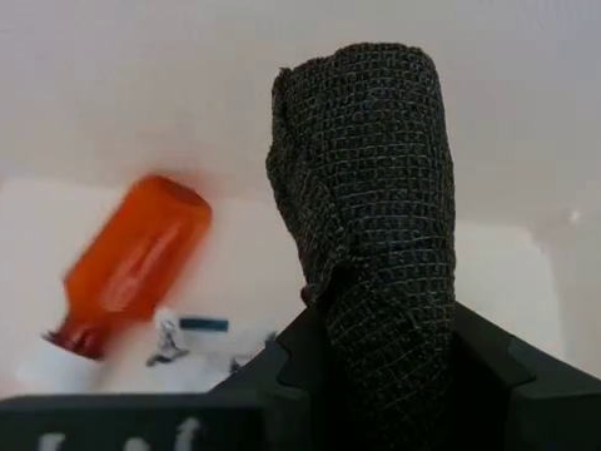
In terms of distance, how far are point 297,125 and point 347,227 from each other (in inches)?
1.03

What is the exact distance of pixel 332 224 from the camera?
79mm

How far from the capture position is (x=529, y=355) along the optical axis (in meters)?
0.063

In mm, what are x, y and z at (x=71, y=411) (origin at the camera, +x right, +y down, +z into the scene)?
(-19, 16, 36)

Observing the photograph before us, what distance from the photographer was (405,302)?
0.237 ft

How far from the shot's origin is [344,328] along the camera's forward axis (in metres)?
0.075

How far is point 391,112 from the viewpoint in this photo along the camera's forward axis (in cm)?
8.2

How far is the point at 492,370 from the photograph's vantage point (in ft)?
0.198

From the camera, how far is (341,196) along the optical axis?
79 mm

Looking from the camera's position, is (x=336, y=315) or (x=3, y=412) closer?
(x=3, y=412)

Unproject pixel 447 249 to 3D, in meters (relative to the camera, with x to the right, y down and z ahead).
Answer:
(0.029, 0.005, 0.078)

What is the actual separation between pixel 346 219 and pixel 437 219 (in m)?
0.018

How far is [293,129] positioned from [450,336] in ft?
0.175

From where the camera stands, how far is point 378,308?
0.240ft

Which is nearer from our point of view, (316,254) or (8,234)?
(316,254)

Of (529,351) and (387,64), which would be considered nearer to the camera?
(529,351)

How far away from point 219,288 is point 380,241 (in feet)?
0.471
